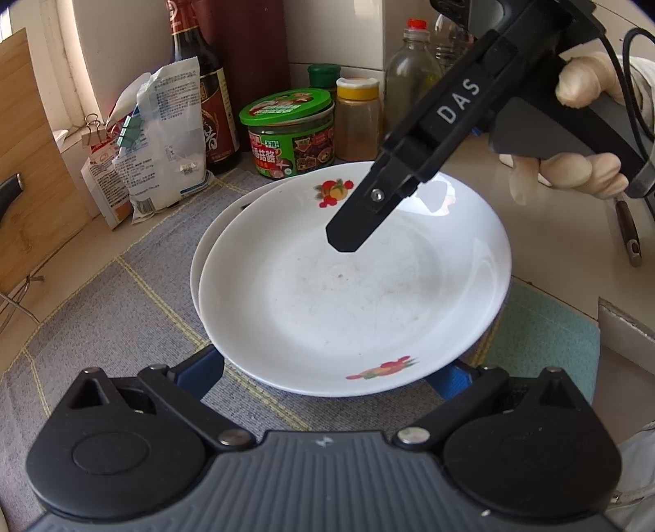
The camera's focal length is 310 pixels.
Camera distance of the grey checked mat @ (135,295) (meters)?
0.220
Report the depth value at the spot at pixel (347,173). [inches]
8.2
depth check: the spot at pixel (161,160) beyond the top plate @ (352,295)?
yes
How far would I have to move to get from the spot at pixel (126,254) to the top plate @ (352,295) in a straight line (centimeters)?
23.2
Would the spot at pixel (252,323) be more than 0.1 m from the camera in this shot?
yes
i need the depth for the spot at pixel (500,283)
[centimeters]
11.0
